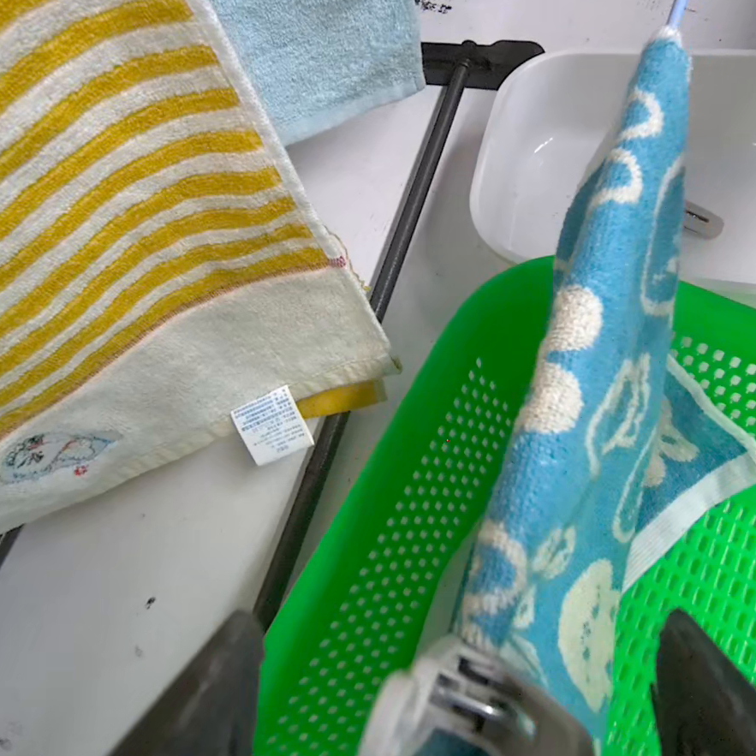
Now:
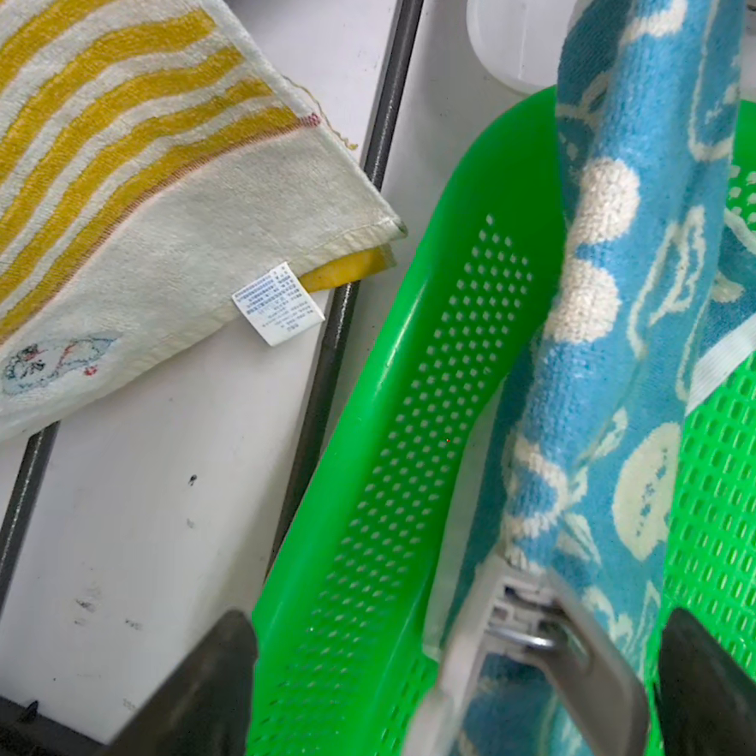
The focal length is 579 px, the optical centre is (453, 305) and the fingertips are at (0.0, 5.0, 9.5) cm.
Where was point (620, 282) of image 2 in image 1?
[583, 387]
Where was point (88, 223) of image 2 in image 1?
[127, 326]
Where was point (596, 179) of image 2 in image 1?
[568, 300]
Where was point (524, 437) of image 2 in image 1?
[490, 520]
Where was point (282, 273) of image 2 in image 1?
[282, 395]
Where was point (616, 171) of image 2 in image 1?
[585, 296]
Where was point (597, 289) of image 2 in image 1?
[564, 389]
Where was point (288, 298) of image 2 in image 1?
[283, 420]
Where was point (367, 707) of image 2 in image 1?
out of view
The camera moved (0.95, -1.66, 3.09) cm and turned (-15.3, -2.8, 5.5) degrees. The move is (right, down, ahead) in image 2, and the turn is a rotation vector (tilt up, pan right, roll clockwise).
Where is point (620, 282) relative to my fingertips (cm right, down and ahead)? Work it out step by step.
Match in image 1: (583, 387)
Lens distortion: small, but non-square pixels can throw off triangulation
Estimated depth ≈ 10.6 cm
Right of the camera = (x - centre x) · depth / focal length = (620 - 453) · 10.6 / 579 = 3.1 cm
Down from the camera = (y - centre y) · depth / focal length = (282 - 305) · 10.6 / 579 = -0.4 cm
Offset = (right, down, depth) - fingertips = (3.1, -0.4, 10.6) - (0.0, 5.0, 9.5) = (3.1, -5.4, 1.1) cm
Between the fingers? no
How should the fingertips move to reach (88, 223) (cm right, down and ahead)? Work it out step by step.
Match in image 1: (127, 326)
Lens distortion: small
Without the rotation = (127, 326) rotated by (15.3, 2.8, -5.5) degrees = (154, 201)
Shift in x = 154 - 88 = 66 px
Pixels from centre = 154 - 453 = -299 px
Depth = (focal length · move right - pixels from centre · move ahead) / shift = (579 · 0.95 - (-299) · 3.09) / 66 = (550.05 - (-923.91)) / 66 = 1473.96 / 66 = 22.3 cm
Right of the camera ≈ -14.1 cm
Down from the camera ≈ -3.0 cm
Offset = (right, down, depth) - fingertips = (-14.1, -3.0, 22.3) - (0.0, 5.0, 9.5) = (-14.1, -8.0, 12.8) cm
Between the fingers? no
